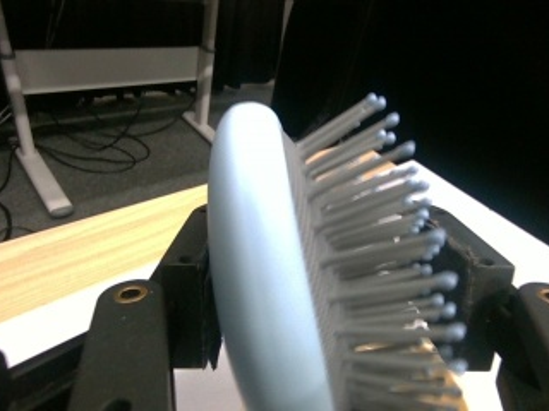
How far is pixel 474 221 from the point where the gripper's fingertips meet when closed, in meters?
0.41

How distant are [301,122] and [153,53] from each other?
2.120 ft

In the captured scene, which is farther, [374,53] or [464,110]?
[374,53]

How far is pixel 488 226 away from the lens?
445 millimetres

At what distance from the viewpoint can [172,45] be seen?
1684mm

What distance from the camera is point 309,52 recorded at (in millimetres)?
1383

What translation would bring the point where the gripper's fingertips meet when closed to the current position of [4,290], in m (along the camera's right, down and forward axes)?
(-0.214, 0.056, 0.167)

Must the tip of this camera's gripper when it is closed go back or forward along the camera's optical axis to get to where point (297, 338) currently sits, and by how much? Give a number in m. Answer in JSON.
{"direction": "back", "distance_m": 0.053}

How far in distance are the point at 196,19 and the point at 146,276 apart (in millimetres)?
1649

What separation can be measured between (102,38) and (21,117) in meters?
0.45

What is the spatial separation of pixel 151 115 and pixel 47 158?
0.55 meters

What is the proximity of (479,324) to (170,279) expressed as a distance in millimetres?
63

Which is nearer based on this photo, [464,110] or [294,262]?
[294,262]

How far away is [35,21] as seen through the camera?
1.32 metres

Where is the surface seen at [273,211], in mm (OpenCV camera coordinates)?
(0, 1, 64)

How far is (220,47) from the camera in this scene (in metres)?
2.03

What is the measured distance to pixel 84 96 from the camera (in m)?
1.76

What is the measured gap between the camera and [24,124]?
1306mm

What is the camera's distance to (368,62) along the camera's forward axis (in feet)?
4.17

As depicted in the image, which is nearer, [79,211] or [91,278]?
[91,278]

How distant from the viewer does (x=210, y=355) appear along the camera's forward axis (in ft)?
0.26

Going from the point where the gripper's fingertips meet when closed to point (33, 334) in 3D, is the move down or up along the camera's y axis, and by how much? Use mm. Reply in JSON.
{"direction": "down", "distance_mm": 76}

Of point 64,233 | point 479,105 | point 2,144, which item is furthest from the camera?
point 2,144

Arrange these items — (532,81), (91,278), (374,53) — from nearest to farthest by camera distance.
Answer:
1. (91,278)
2. (532,81)
3. (374,53)

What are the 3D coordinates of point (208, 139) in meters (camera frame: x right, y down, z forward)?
(-0.305, -0.306, 1.739)

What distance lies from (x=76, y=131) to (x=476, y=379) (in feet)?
5.66

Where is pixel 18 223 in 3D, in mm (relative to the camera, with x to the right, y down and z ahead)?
(-801, 57, 1179)
